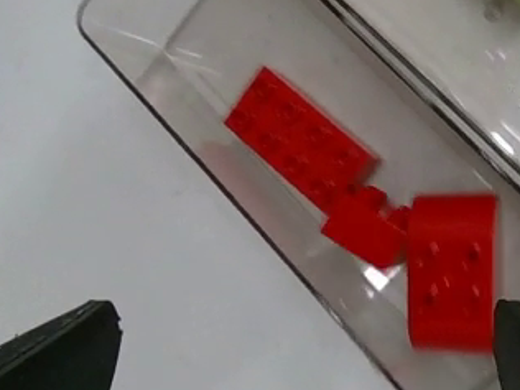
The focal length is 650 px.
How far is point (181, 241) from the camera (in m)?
0.319
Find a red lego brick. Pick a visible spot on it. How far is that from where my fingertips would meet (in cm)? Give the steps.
Where the fingertips would meet: at (300, 316), depth ~ 14.9 cm
Red lego brick: at (275, 120), depth ~ 27.5 cm
Forward = object depth - fingertip depth = 27.5 - 14.9 = 12.6 cm
Right of the fingertips ~ -1.6 cm
Down from the fingertips ~ -7.0 cm
Distance = sqrt(forward**2 + right**2 + down**2) = sqrt(12.6**2 + (-1.6)**2 + (-7.0)**2) = 14.5 cm
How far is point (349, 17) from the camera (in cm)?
22.2
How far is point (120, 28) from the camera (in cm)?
32.4
